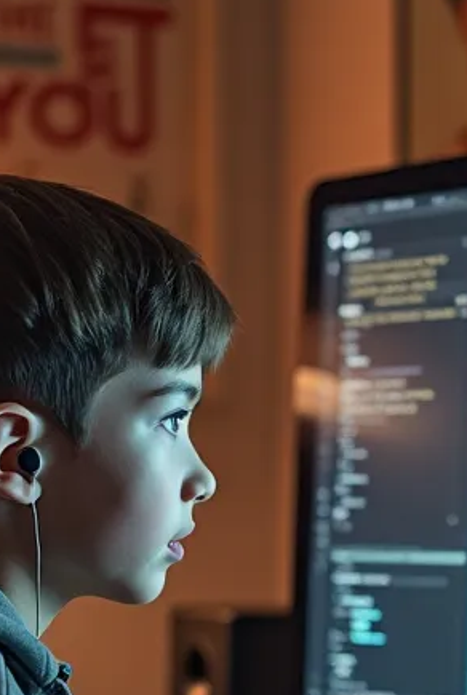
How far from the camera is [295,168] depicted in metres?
2.67

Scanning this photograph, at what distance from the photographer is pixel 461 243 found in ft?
5.40

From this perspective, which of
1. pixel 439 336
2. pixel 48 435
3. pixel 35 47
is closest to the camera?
pixel 48 435

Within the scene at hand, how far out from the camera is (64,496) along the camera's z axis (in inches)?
54.8

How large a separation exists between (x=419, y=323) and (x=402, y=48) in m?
0.84

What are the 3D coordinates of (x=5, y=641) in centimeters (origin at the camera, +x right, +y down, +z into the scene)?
(-13, 17, 125)

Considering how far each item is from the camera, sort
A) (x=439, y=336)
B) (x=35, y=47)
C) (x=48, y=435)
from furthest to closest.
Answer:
(x=35, y=47) → (x=439, y=336) → (x=48, y=435)

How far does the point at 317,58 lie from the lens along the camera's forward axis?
2.64 meters

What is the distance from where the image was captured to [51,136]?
2.55 meters

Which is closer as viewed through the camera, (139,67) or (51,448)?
(51,448)

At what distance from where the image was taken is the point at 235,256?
8.68 ft

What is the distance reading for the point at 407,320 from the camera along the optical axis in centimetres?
169

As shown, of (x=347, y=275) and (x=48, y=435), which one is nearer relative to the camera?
(x=48, y=435)

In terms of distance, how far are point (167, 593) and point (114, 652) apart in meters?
0.10

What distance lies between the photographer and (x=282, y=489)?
2652 millimetres

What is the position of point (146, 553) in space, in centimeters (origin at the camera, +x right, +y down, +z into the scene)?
(-6, 14, 142)

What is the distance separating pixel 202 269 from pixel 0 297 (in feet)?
0.56

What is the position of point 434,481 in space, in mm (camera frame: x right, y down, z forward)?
(154, 103, 1642)

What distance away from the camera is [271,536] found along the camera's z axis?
2650 millimetres

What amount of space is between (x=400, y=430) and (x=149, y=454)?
1.06ft

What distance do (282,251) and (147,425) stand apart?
4.19 feet

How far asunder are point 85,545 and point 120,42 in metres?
1.30
